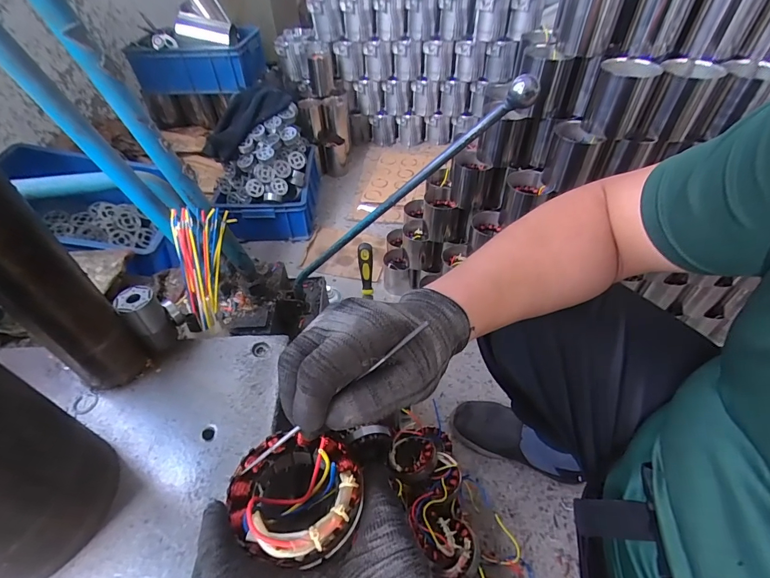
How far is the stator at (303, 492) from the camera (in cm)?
25.2
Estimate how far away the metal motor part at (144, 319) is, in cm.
43.1
